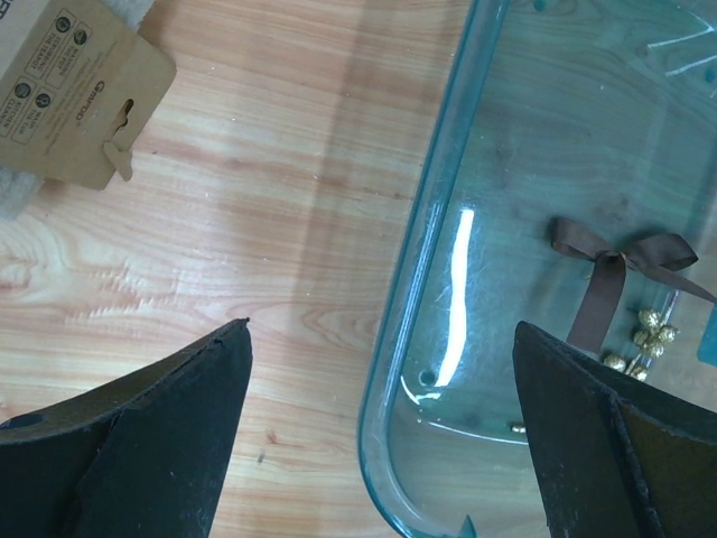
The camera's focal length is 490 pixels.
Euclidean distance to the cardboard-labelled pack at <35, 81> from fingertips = 16.2 centimeters
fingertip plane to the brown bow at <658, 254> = 12.6 centimeters
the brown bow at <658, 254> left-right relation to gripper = right
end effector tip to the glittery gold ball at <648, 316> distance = 24.6 centimeters
